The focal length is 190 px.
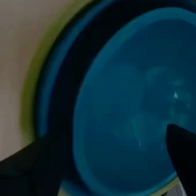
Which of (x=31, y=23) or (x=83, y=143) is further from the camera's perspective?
(x=31, y=23)

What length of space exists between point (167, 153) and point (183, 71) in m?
0.083

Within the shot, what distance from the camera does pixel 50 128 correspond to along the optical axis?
0.414 ft

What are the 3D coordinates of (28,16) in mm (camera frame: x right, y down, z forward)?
(-62, -73, 169)

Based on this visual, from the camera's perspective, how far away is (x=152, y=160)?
0.184m

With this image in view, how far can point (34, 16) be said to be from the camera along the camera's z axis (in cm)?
17.1

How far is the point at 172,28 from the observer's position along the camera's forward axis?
0.153 m

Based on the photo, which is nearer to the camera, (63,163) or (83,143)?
(63,163)

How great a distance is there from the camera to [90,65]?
4.80 inches

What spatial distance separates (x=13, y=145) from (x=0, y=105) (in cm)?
4.6

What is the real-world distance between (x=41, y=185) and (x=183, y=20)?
0.149 m

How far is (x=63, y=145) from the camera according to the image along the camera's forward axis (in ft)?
0.300

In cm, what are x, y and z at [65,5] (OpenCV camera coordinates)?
(-3.1, -8.7, 17.9)

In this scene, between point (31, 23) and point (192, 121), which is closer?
point (31, 23)

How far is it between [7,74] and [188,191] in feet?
0.551

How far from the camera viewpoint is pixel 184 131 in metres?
0.089

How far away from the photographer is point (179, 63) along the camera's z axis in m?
0.177
